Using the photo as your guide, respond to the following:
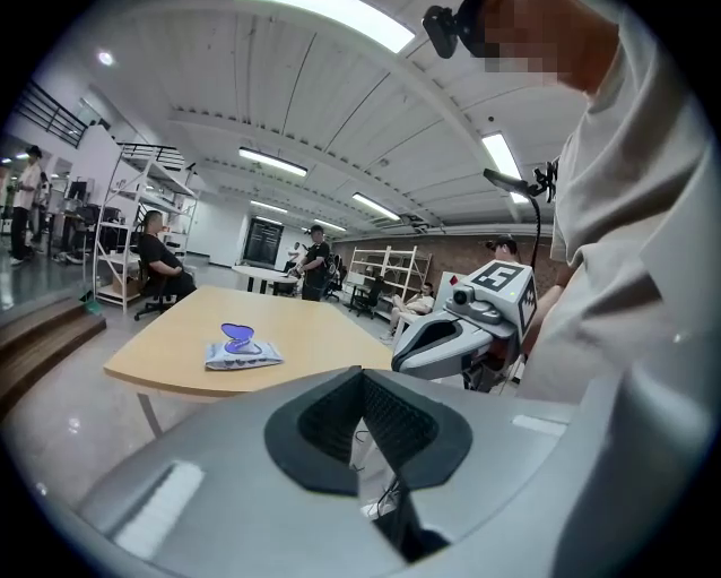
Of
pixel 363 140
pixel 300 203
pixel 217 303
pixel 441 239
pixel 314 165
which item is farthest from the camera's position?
pixel 300 203

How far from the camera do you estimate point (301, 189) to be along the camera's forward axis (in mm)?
4065

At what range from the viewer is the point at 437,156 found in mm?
1898

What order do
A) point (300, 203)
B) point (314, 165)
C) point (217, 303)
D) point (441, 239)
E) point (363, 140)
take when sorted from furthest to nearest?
1. point (300, 203)
2. point (441, 239)
3. point (314, 165)
4. point (363, 140)
5. point (217, 303)

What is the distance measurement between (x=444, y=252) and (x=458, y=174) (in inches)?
82.03

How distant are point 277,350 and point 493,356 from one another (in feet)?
2.08

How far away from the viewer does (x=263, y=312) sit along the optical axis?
871mm

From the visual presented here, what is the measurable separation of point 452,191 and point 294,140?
2.87 metres

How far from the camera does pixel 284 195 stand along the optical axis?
458.4 cm

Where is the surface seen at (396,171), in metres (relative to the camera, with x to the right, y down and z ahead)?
(0.624, -2.045, 2.562)

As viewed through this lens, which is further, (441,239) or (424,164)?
(441,239)

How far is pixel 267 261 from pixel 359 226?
3507mm

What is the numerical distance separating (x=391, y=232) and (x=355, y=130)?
3616mm

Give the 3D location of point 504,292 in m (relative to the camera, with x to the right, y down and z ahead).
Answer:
(0.158, 0.005, 0.154)

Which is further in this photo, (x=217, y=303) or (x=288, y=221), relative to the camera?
(x=288, y=221)

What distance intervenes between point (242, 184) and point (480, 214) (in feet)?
21.32

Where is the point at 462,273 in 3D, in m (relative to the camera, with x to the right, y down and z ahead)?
(2.289, -0.346, 3.462)

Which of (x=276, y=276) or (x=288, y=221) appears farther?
(x=288, y=221)

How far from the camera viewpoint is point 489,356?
16.1 centimetres

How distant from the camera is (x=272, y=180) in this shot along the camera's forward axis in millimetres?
3643

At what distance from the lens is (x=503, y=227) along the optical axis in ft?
8.07

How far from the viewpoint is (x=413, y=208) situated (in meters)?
3.57

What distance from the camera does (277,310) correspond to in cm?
96.8
